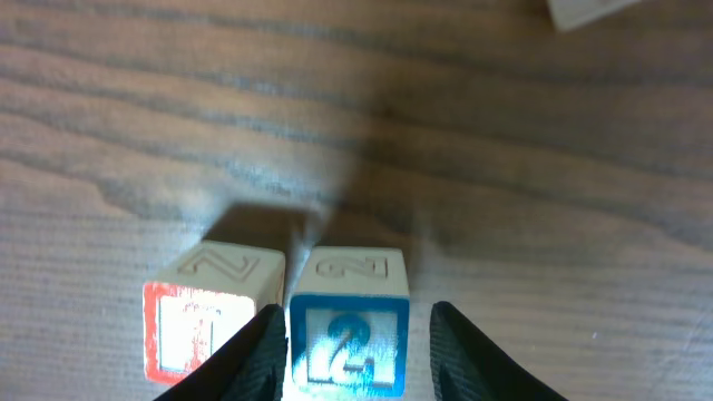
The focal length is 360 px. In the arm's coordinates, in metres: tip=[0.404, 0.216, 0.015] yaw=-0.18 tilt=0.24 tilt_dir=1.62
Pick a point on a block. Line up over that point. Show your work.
Block: pixel (206, 294)
Spot straight below the gripper: (352, 331)
Error right in the image ≈ -0.037 m
Error up in the image ≈ 0.010 m
Image right, in the arm's axes = (cos(yaw), sin(yaw)) = (cos(-0.18), sin(-0.18)) = (0.984, -0.179)
Image up, in the arm's axes = (-sin(yaw), cos(yaw)) = (0.179, 0.984)
Move = error right × image right + error up × image up = -0.037 × (0.984, -0.179) + 0.010 × (0.179, 0.984) = (-0.035, 0.016) m
Goal = tip + move = (0.404, 0.216) + (-0.035, 0.016) = (0.369, 0.232) m
Distance to move = √((-0.035)² + 0.016²) = 0.038 m
Already lined up (within 0.02 m)? 0.038 ≥ 0.02, so no
